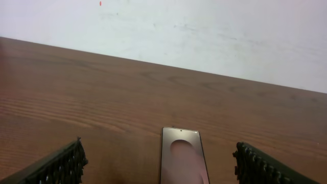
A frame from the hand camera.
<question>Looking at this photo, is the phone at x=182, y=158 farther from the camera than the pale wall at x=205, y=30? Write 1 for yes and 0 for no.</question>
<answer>0</answer>
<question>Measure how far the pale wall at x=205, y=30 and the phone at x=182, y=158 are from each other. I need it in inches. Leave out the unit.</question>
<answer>17.0</answer>
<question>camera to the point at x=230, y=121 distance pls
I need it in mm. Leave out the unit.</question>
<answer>400</answer>
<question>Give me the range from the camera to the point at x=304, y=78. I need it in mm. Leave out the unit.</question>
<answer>660</answer>
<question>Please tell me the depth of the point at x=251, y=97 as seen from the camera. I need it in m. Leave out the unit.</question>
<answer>0.535</answer>
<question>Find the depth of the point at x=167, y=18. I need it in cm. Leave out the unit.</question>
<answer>53.5</answer>
